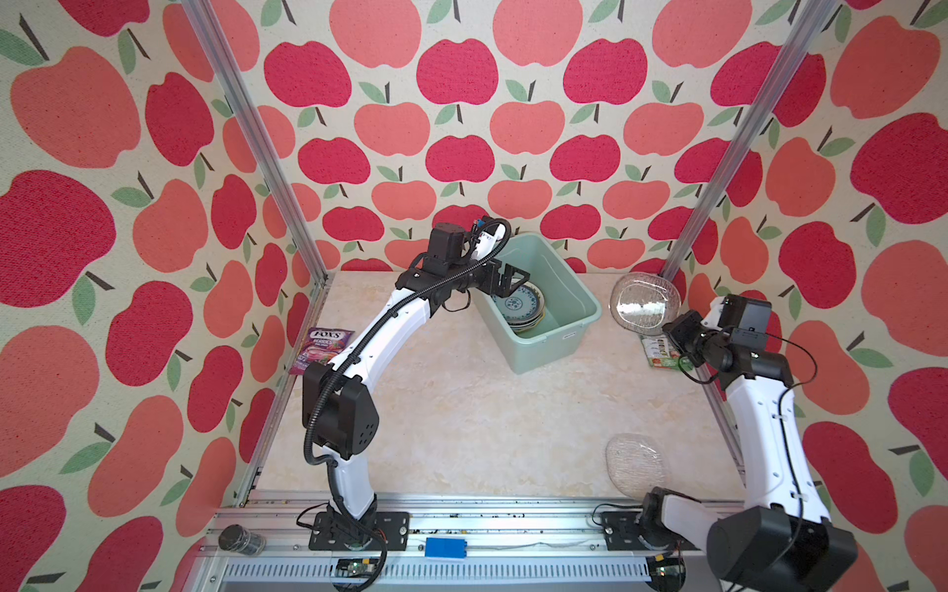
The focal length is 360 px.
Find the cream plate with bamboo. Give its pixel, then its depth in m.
(536, 322), 1.073 m
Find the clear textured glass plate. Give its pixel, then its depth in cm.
(618, 456), 85.4 cm
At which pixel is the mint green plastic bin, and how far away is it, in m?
(571, 305), 0.987 m
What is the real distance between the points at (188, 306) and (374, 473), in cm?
51.8
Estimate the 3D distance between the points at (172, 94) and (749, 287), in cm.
130.2
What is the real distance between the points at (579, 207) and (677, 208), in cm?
28.9
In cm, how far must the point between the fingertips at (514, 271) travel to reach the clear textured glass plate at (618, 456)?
50.3
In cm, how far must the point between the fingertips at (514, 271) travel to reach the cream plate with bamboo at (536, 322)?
31.5
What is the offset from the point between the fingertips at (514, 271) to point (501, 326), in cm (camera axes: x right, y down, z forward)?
-2.3, 12.5, 6.8
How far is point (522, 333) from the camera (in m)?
1.07
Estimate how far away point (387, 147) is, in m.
0.94
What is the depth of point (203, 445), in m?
0.74
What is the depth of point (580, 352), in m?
1.04
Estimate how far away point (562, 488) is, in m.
0.81
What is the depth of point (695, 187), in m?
1.03
